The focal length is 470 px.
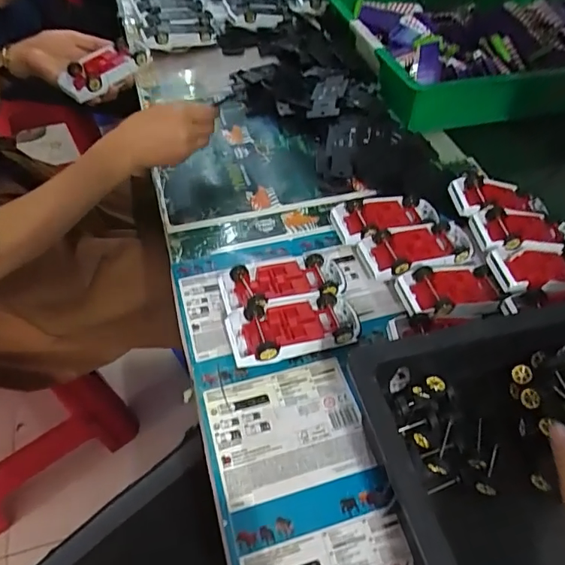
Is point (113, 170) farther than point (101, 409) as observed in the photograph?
No

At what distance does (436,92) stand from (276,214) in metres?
0.30

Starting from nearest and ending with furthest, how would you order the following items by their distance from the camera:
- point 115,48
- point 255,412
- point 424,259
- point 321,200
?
point 255,412 < point 424,259 < point 321,200 < point 115,48

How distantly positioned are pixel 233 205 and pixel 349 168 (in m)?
0.16

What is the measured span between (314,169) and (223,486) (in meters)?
0.42

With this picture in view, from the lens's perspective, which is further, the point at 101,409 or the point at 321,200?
the point at 101,409

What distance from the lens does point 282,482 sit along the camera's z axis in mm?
390

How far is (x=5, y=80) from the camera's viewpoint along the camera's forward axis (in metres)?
0.65

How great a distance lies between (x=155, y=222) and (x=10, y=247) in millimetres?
372

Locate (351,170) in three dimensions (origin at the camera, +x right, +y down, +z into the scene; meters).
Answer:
(0.092, -0.149, 0.627)

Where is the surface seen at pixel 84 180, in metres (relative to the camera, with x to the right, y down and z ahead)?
(-0.218, -0.112, 0.515)

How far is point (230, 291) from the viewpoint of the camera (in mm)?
493

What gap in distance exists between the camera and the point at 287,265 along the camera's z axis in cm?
49.9

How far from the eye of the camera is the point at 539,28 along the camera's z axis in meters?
0.78

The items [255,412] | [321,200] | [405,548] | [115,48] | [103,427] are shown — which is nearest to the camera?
[405,548]

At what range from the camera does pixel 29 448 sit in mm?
925

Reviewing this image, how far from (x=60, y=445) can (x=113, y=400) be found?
167mm

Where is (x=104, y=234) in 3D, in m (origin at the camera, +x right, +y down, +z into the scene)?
(-0.327, -0.089, 0.862)

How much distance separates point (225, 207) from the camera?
0.60 meters

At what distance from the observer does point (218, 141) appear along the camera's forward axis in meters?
0.68

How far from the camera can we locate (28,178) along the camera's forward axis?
2.167 ft

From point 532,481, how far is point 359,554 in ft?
0.50

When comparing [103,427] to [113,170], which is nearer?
[113,170]
